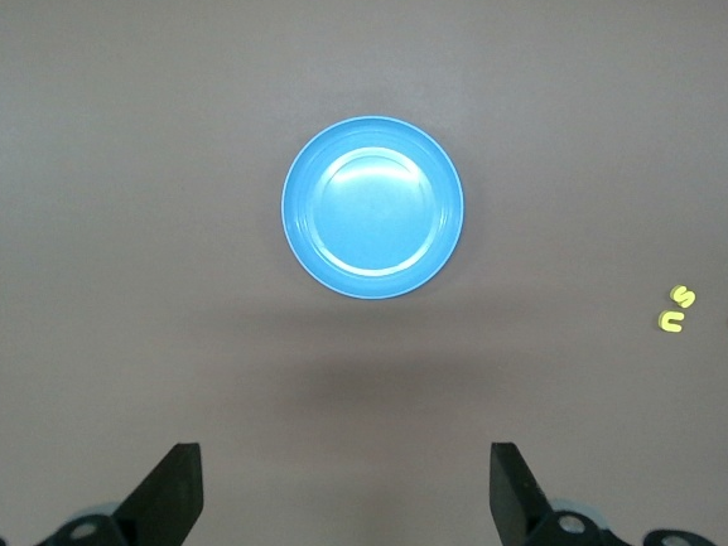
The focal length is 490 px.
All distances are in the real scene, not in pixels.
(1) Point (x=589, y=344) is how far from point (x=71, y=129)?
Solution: Approximately 64.3 cm
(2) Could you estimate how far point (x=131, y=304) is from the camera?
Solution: Approximately 58.5 cm
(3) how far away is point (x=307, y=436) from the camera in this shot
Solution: Approximately 59.9 cm
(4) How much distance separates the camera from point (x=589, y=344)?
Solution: Approximately 56.2 cm
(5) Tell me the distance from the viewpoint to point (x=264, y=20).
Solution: Approximately 52.6 cm
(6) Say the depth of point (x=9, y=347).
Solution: Approximately 60.2 cm
